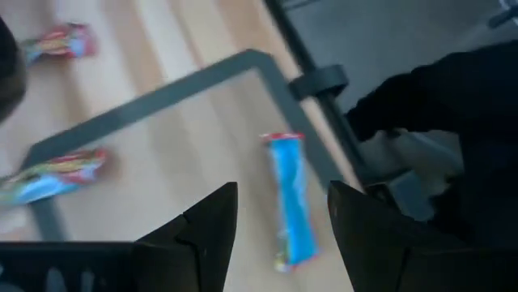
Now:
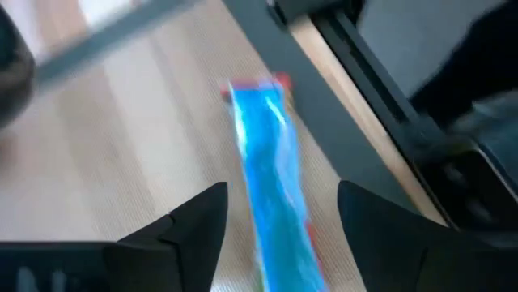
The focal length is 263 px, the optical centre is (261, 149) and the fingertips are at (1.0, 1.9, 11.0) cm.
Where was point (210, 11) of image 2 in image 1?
[252, 86]
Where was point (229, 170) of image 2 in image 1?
[266, 189]
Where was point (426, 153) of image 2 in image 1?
[371, 183]
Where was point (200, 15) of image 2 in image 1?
[246, 87]
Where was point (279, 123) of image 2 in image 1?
[296, 161]
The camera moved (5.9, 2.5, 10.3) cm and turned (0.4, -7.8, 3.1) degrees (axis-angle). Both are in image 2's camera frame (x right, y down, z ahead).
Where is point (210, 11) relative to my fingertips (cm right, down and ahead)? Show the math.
In image 1: (252, 86)
Lens distortion: small
Without the rotation = (252, 86) rotated by (-0.4, 7.8, -3.1) degrees = (285, 87)
Shift in y = 87 − 11 = 76 px
Pixels from centre = 87 − 149 = -62 px
Depth = (focal length × move down − pixels from centre × move ahead) ÷ shift = (263 × 2.5 − (-62) × 10.3) ÷ 76 = (657.5 − (-638.6)) ÷ 76 = 1296.1 ÷ 76 = 17.1 cm
Right of the camera = (x − centre x) × depth ÷ focal length = (210 − 261) × 17.1 ÷ 263 = -3.3 cm
Down from the camera = (y − centre y) × depth ÷ focal length = (11 − 149) × 17.1 ÷ 263 = -9.0 cm
From the fingertips = (right, down, depth) − fingertips = (-3.3, -9.0, 17.1) − (1.0, 1.9, 11.0) = (-4.3, -10.9, 6.1) cm
If I closed now, would that point be between the fingertips? no
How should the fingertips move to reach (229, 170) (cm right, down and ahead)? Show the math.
In image 1: (266, 189)
Lens distortion: small
Without the rotation = (266, 189) rotated by (-0.4, 7.8, -3.1) degrees = (304, 190)
Shift in x = 304 − 229 = 75 px
Pixels from centre = 304 − 261 = 43 px
Depth = (focal length × move right − pixels from centre × move ahead) ÷ shift = (263 × 5.9 − 43 × 10.3) ÷ 75 = (1551.7 − 442.9) ÷ 75 = 1108.8 ÷ 75 = 14.8 cm
Right of the camera = (x − centre x) × depth ÷ focal length = (229 − 261) × 14.8 ÷ 263 = -1.8 cm
Down from the camera = (y − centre y) × depth ÷ focal length = (170 − 149) × 14.8 ÷ 263 = 1.2 cm
From the fingertips = (right, down, depth) − fingertips = (-1.8, 1.2, 14.8) − (1.0, 1.9, 11.0) = (-2.8, -0.7, 3.8) cm
If I closed now, would that point be between the fingertips? no
